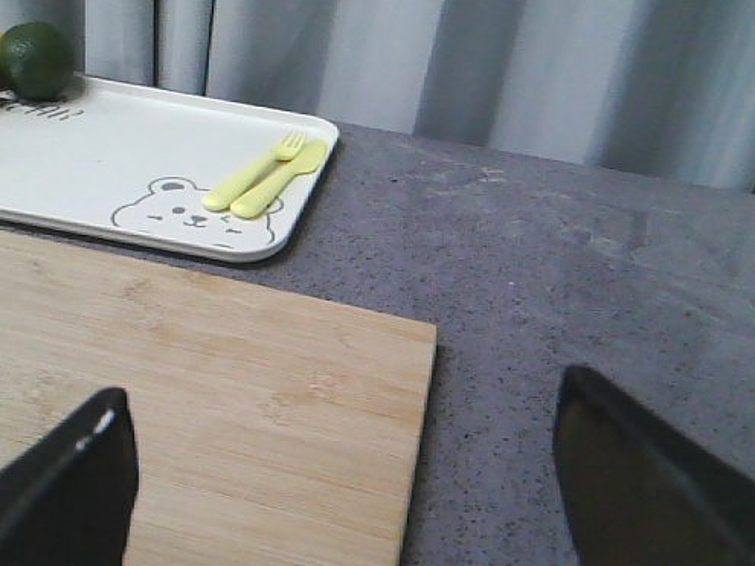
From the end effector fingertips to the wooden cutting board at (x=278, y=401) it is two hundred fifty-one millimetres.
